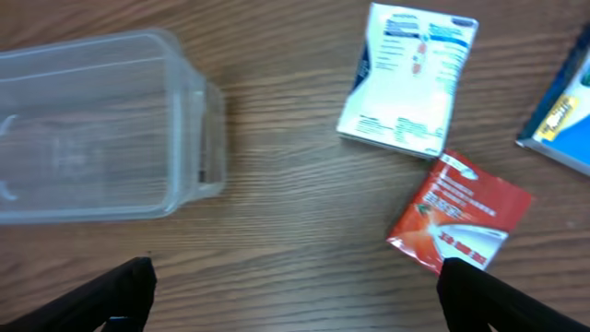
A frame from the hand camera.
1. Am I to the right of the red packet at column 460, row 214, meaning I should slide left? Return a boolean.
False
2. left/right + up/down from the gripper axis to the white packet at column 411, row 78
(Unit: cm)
Right by 9.1 centimetres / up by 3.6 centimetres
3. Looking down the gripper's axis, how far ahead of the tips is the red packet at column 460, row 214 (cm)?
About 11.9 centimetres
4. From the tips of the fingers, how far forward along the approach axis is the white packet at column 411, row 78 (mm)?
About 166 millimetres
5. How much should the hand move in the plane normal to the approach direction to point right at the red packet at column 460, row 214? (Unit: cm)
Right by 12.7 centimetres / down by 5.7 centimetres
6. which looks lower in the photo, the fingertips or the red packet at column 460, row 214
The fingertips
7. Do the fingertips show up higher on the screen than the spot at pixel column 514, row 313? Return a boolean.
True
